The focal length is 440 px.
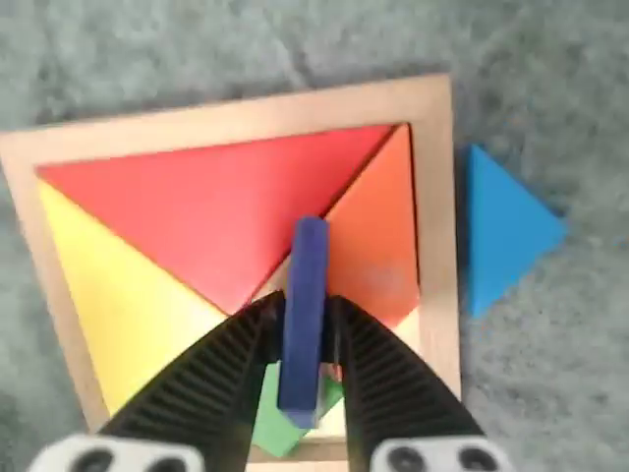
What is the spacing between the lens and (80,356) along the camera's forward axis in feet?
0.458

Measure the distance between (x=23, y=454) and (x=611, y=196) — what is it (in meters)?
0.218

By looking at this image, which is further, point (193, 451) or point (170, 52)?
point (170, 52)

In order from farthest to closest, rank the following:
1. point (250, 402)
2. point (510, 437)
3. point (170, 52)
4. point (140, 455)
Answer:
point (510, 437) > point (170, 52) > point (250, 402) > point (140, 455)

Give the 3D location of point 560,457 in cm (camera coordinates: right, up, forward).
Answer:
(7.5, -7.0, 14.0)

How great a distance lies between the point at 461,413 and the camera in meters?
0.084

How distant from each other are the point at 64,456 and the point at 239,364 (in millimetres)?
36

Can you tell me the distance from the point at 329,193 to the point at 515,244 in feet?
0.161

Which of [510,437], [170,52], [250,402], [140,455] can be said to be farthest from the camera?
[510,437]

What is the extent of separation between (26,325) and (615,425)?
0.192 m

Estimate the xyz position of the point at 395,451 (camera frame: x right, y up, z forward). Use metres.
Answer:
(0.012, -0.035, 0.073)

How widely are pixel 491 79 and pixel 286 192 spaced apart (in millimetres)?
58

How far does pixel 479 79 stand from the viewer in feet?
0.364

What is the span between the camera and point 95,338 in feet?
0.448

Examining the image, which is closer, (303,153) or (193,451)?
(193,451)

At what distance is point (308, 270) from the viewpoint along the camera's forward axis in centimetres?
10.5

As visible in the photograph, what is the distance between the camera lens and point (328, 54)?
11.3cm

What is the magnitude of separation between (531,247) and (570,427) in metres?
0.065

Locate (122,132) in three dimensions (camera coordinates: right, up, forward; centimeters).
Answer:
(-5.2, 2.7, 11.5)

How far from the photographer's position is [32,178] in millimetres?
123

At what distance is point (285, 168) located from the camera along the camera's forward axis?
0.368ft

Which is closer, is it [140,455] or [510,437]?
[140,455]

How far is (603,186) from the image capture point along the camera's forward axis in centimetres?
11.5
